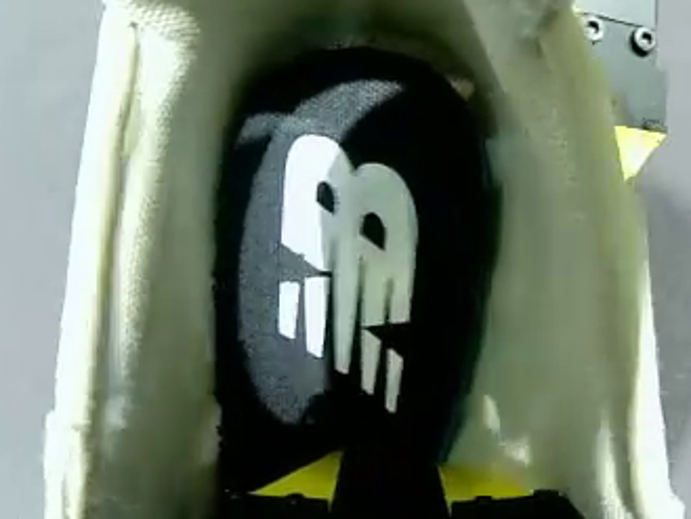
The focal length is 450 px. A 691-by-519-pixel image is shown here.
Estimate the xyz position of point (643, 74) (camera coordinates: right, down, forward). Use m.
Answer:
(0.057, -0.039, 0.069)

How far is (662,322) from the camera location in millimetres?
117

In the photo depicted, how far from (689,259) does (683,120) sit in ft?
0.16

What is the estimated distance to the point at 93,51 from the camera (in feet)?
0.50

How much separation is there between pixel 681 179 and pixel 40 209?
242 millimetres

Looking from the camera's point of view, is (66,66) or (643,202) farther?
(66,66)

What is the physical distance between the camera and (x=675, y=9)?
0.374 feet

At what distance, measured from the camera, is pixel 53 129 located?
15.4cm

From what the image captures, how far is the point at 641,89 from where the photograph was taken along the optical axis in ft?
0.23

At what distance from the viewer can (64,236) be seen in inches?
6.00

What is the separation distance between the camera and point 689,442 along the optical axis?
0.11 m

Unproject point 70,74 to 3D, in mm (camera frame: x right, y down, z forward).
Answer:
(-121, -80, 153)

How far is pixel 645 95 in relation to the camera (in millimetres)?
69

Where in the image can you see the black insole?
(351, 263)

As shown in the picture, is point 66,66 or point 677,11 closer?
point 677,11

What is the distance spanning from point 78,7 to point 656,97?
0.22 m

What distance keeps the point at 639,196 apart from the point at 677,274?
2.9cm
